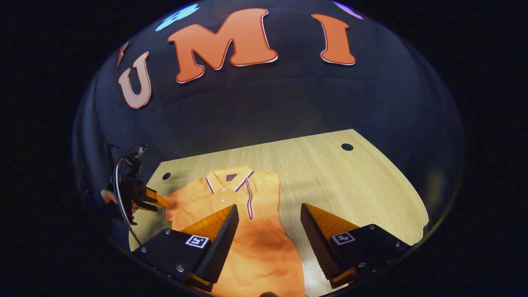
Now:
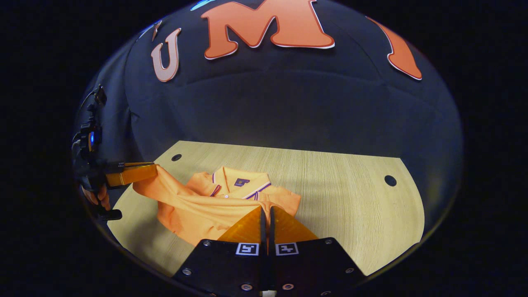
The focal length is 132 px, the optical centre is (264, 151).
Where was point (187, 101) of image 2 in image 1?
[164, 122]
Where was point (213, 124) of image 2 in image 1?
[191, 138]
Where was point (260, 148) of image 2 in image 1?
[235, 149]
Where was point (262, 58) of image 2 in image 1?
[224, 77]
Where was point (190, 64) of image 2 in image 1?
[162, 89]
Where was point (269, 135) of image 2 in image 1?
[239, 136]
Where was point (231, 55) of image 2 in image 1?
[199, 77]
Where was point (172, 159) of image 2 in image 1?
[163, 178]
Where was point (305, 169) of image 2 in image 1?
[276, 155]
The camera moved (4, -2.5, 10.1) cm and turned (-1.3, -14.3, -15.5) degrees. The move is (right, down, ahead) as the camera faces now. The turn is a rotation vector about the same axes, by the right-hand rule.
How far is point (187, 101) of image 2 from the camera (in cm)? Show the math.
Match in image 1: (164, 122)
Lens distortion: too large to triangulate
Estimated depth ≈ 41.0 cm
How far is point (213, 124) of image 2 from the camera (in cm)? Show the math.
Match in image 1: (191, 138)
Lens distortion: too large to triangulate
Estimated depth ≈ 46.0 cm
